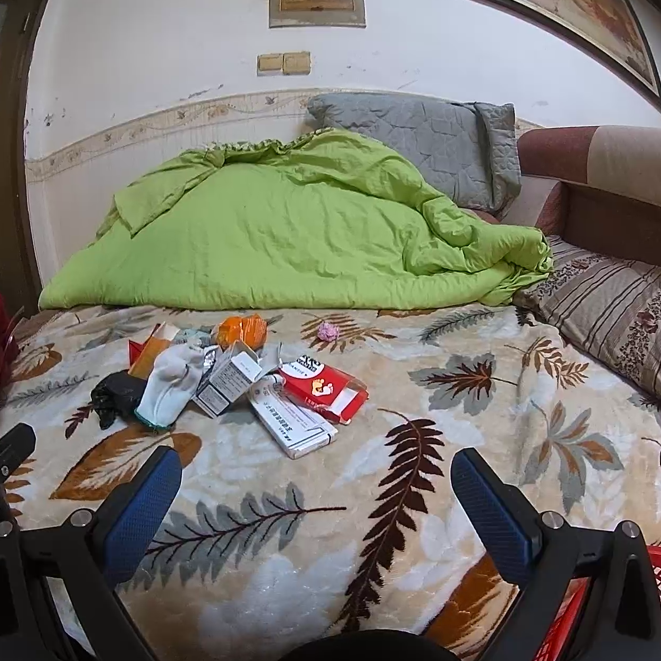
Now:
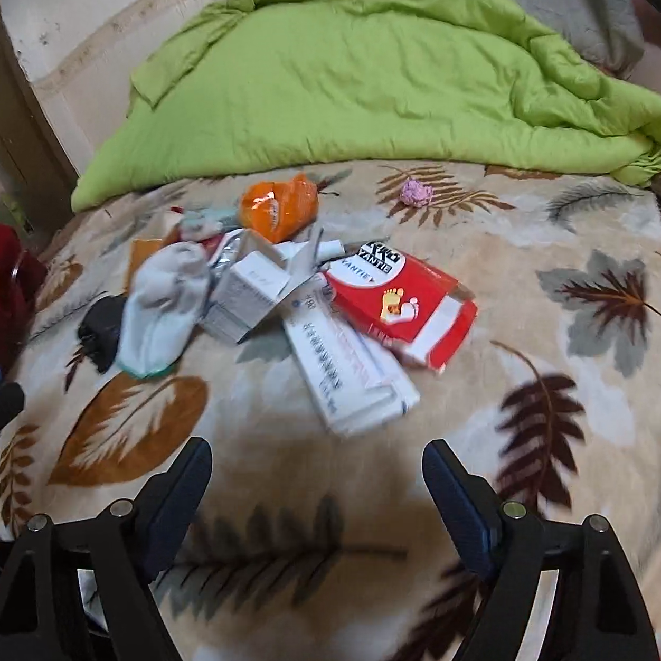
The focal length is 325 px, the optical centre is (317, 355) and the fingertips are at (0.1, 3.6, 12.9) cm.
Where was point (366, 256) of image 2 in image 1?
[301, 362]
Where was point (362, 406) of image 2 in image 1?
[306, 437]
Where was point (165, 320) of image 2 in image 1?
[171, 392]
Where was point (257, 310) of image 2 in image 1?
[239, 389]
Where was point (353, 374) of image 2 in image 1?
[298, 423]
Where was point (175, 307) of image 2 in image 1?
[179, 384]
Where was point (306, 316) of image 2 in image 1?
[264, 399]
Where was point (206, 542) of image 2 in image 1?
[210, 520]
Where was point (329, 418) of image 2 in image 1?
[286, 444]
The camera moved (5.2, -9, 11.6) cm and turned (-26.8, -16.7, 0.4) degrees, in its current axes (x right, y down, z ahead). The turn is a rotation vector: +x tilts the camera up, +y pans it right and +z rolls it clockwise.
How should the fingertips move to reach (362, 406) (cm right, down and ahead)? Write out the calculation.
Match in image 1: (306, 437)
Lens distortion: small
With the camera's turn undone = (306, 437) rotated by (26.8, 16.7, -0.4) degrees = (404, 281)
Disparity in y = 281 − 406 = -125 px
Pixels from centre = 281 − 355 = -74 px
Depth = (focal length × move down − pixels from centre × move ahead) / disparity = (325 × (-9) − (-74) × 11.6) / (-125) = (-2925 − (-858.4)) / (-125) = -2066.6 / (-125) = 16.5 cm
Right of the camera = (x − centre x) × depth / focal length = (362 − 317) × 16.5 / 325 = 2.3 cm
Down from the camera = (y − centre y) × depth / focal length = (406 − 355) × 16.5 / 325 = 2.6 cm
From the fingertips = (right, down, depth) − fingertips = (2.3, 2.6, 16.5) − (0.1, 3.6, 12.9) = (2.2, -1.0, 3.6) cm
Between the fingers? no
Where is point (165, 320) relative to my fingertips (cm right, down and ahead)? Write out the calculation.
Match in image 1: (171, 392)
Lens distortion: small
With the camera's turn undone = (171, 392) rotated by (26.8, 16.7, -0.4) degrees = (271, 238)
Disparity in x = 271 − 165 = 106 px
Pixels from centre = 271 − 317 = -46 px
Depth = (focal length × move right − pixels from centre × move ahead) / disparity = (325 × 5.2 − (-46) × 11.6) / 106 = (1690 − (-533.6)) / 106 = 2223.6 / 106 = 21.0 cm
Right of the camera ≈ -10.7 cm
Down from the camera ≈ -2.5 cm
From the fingertips = (right, down, depth) − fingertips = (-10.7, -2.5, 21.0) − (0.1, 3.6, 12.9) = (-10.8, -6.1, 8.1) cm
Between the fingers? no
